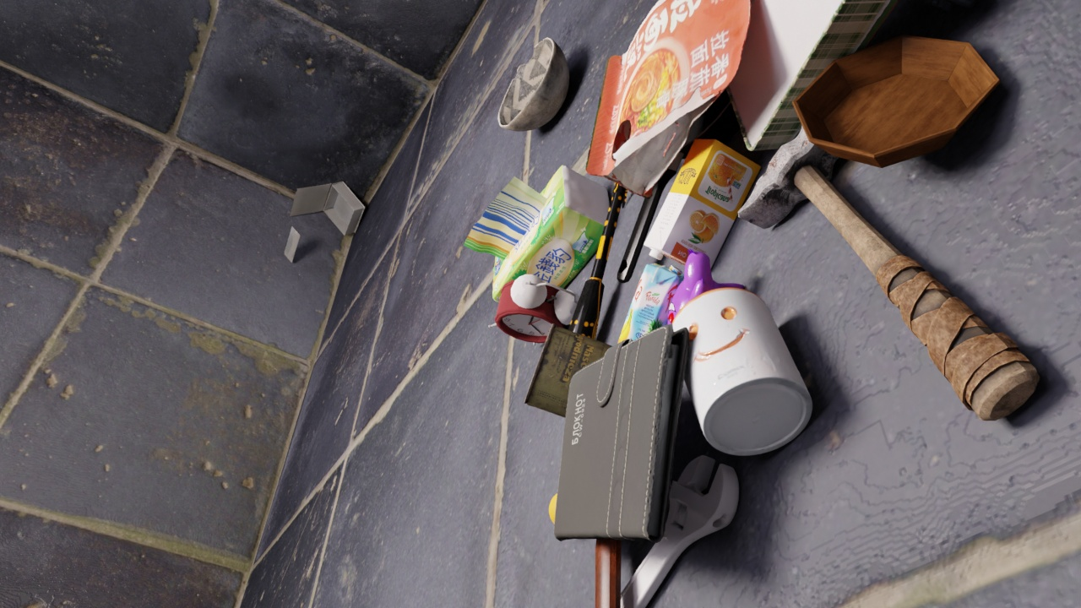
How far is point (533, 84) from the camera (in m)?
1.363
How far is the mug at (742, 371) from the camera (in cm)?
59.1
